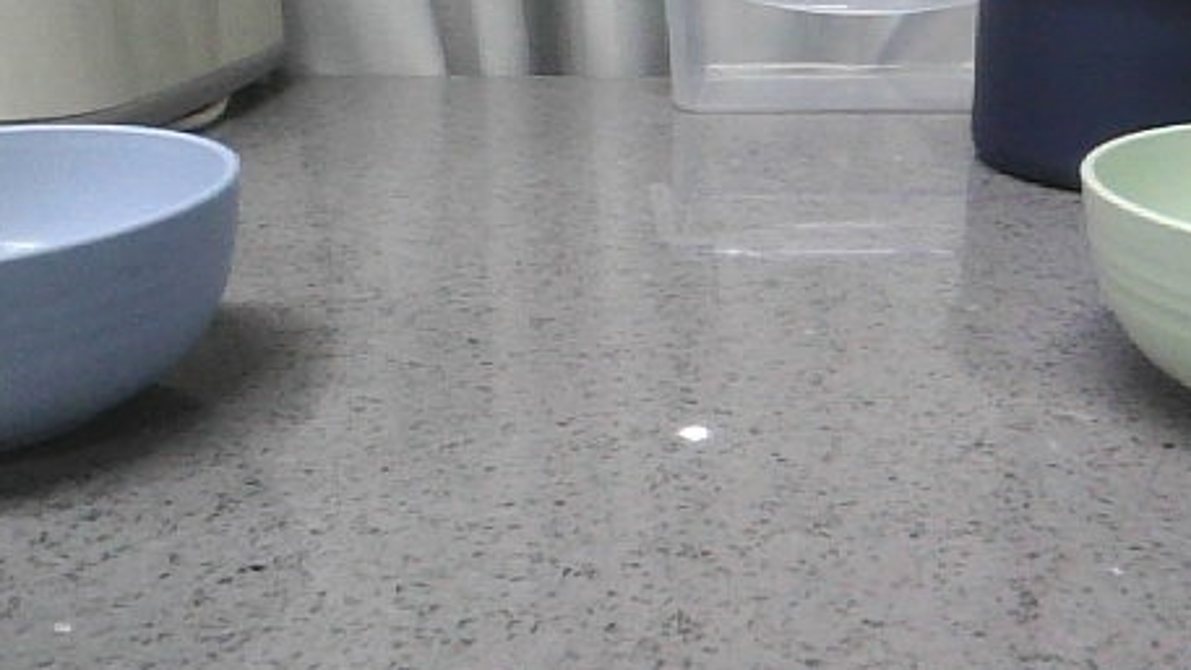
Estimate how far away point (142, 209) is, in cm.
36.5
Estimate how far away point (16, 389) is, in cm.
27.0
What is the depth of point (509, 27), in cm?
75.0
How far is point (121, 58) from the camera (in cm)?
52.6
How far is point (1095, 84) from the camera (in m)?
0.49
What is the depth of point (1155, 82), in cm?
48.0
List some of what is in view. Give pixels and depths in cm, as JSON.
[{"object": "blue saucepan with handle", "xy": [1142, 11], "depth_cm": 47.3}, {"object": "clear plastic food container", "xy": [843, 24], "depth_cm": 81.6}]
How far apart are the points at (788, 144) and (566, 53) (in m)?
0.24
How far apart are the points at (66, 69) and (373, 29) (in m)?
0.25
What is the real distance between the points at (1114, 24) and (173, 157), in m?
0.33
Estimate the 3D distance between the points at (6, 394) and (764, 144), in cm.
43.6
